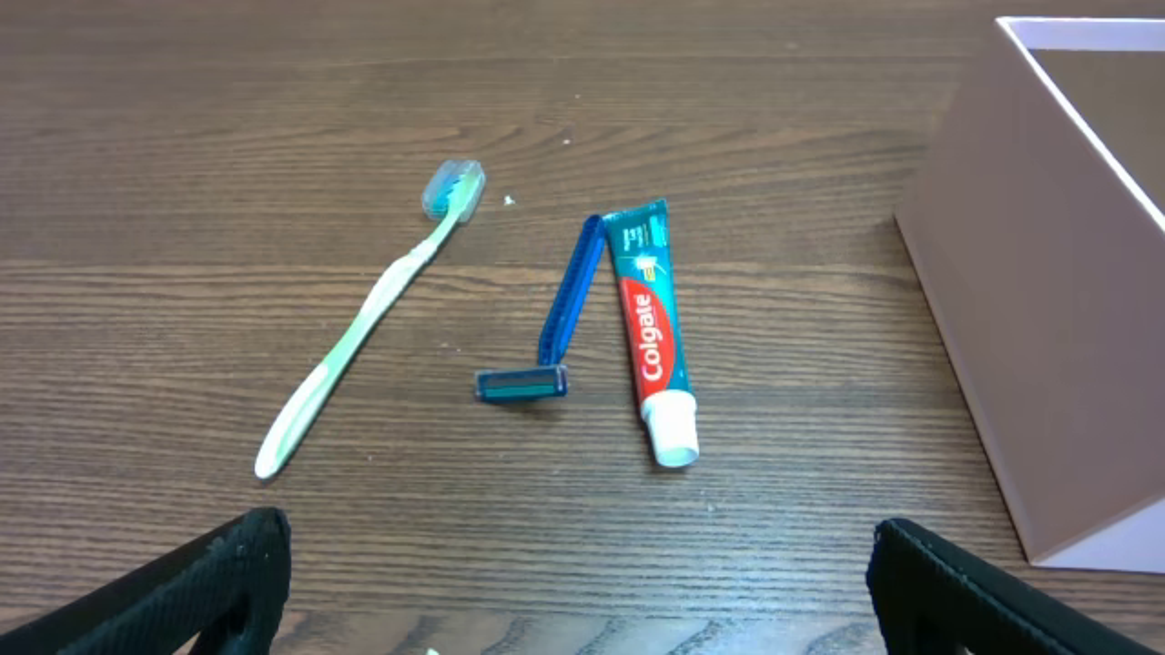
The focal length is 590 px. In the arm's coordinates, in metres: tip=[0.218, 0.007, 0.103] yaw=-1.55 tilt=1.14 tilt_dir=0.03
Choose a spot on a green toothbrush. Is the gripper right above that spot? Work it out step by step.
Green toothbrush: at (359, 330)
Going straight down, the gripper lands: below the picture
Error right in the picture: about -0.102 m
Error up in the picture: about 0.133 m
Picture right, in the arm's axes = (cos(yaw), sin(yaw)) = (cos(-1.55), sin(-1.55)) = (0.021, -1.000)
Picture up, in the arm's axes = (-sin(yaw), cos(yaw)) = (1.000, 0.021)
Move = error right * picture right + error up * picture up = -0.102 * (0.021, -1.000) + 0.133 * (1.000, 0.021) = (0.131, 0.105) m
Goal = tip + move = (0.218, 0.007) + (0.131, 0.105) = (0.349, 0.112) m
Length of the move = sqrt(0.131^2 + 0.105^2) = 0.168 m
Lined up (within 0.02 m)? 0.168 >= 0.02, so no
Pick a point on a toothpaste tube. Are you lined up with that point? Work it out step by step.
Toothpaste tube: at (650, 328)
Going straight down, the gripper lands: below the picture
Error right in the picture: about 0.028 m
Error up in the picture: about 0.123 m
Picture right, in the arm's axes = (cos(yaw), sin(yaw)) = (cos(-1.55), sin(-1.55)) = (0.021, -1.000)
Picture up, in the arm's axes = (-sin(yaw), cos(yaw)) = (1.000, 0.021)
Move = error right * picture right + error up * picture up = 0.028 * (0.021, -1.000) + 0.123 * (1.000, 0.021) = (0.124, -0.025) m
Goal = tip + move = (0.218, 0.007) + (0.124, -0.025) = (0.342, -0.018) m
Length of the move = sqrt(0.124^2 + (-0.025)^2) = 0.126 m
Lined up (within 0.02 m)? 0.126 >= 0.02, so no
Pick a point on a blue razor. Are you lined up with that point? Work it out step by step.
Blue razor: at (561, 317)
Going straight down, the gripper lands: below the picture
Error right in the picture: about -0.011 m
Error up in the picture: about 0.138 m
Picture right, in the arm's axes = (cos(yaw), sin(yaw)) = (cos(-1.55), sin(-1.55)) = (0.021, -1.000)
Picture up, in the arm's axes = (-sin(yaw), cos(yaw)) = (1.000, 0.021)
Move = error right * picture right + error up * picture up = -0.011 * (0.021, -1.000) + 0.138 * (1.000, 0.021) = (0.138, 0.014) m
Goal = tip + move = (0.218, 0.007) + (0.138, 0.014) = (0.356, 0.021) m
Length of the move = sqrt(0.138^2 + 0.014^2) = 0.139 m
Lined up (within 0.02 m)? 0.139 >= 0.02, so no
